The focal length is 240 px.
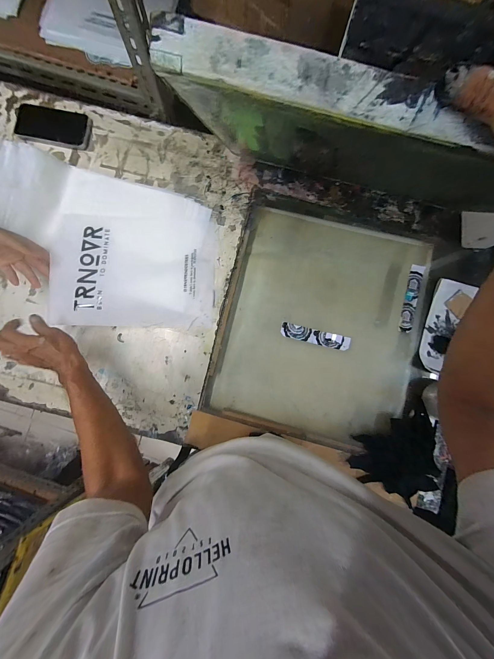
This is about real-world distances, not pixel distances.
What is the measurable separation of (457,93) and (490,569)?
1.187 feet

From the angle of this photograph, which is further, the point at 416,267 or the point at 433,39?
the point at 416,267

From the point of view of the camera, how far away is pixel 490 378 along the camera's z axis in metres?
0.24

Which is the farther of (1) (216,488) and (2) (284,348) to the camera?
(2) (284,348)

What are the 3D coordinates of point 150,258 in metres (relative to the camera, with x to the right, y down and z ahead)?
(-0.217, -0.159, 0.535)

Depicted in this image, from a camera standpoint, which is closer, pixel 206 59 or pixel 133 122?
pixel 206 59

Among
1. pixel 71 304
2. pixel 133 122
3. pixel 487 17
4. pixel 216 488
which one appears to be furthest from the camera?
pixel 133 122

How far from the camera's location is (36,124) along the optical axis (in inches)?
21.65

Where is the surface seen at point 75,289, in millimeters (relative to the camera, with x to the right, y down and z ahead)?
(-359, -84, 499)

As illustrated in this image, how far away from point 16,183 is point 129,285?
0.29m

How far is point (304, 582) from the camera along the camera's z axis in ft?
0.55

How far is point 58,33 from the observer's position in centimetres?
50.6

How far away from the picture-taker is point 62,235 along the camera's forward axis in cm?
50.7

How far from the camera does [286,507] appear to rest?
23.8 centimetres

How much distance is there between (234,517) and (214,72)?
1.220 ft

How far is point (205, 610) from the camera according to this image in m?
0.16

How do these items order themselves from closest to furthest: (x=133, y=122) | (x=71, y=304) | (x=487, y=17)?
(x=487, y=17)
(x=71, y=304)
(x=133, y=122)

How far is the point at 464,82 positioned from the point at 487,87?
0.049ft

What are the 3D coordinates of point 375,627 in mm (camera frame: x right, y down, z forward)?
(81, 187, 150)

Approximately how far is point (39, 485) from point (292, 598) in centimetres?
117.6

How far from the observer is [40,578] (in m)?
0.20

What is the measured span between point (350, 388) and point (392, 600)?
1.384 ft

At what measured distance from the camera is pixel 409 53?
17.3 centimetres
